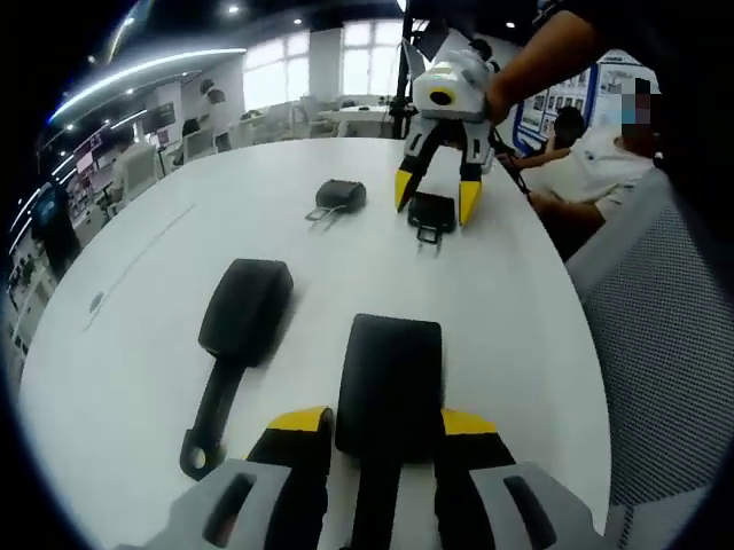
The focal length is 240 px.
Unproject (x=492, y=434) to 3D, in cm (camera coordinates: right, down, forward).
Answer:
(4.5, 5.6, 7.6)

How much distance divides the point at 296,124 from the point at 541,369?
384.0 centimetres

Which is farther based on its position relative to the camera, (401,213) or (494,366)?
(401,213)

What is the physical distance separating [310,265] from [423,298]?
10.7 centimetres

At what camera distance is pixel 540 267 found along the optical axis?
0.727 feet

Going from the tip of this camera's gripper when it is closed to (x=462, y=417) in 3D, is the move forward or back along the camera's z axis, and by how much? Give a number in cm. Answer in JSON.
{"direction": "back", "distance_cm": 2.5}

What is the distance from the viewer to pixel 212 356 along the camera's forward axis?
150 millimetres

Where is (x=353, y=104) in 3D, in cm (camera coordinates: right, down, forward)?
(-35.6, -278.4, 276.0)

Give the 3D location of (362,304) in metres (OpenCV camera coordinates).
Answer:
(-0.012, 0.008, 0.187)

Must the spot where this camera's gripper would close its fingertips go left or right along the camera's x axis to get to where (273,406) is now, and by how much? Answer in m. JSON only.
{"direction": "left", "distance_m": 0.069}

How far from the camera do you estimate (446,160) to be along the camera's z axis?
17.69 inches

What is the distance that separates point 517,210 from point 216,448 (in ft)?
1.45

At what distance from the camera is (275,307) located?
0.16m

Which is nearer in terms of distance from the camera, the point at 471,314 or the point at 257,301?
the point at 257,301

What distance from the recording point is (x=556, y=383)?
13.5cm

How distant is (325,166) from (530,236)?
378mm

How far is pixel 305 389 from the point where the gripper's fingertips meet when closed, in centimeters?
5.5

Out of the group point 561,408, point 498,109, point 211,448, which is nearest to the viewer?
point 211,448

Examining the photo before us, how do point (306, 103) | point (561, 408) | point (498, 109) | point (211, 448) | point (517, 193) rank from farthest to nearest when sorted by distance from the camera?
point (306, 103), point (517, 193), point (498, 109), point (561, 408), point (211, 448)

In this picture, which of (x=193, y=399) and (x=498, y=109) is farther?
(x=498, y=109)

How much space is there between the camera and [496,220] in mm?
282

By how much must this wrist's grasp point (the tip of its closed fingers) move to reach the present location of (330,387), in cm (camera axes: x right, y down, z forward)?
(-3.3, 0.0, 2.5)

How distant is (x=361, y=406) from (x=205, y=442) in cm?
10.9

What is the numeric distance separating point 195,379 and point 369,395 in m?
0.14

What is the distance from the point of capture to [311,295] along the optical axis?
193 millimetres

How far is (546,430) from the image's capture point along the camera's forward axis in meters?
0.11

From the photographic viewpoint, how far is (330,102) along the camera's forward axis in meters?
2.93
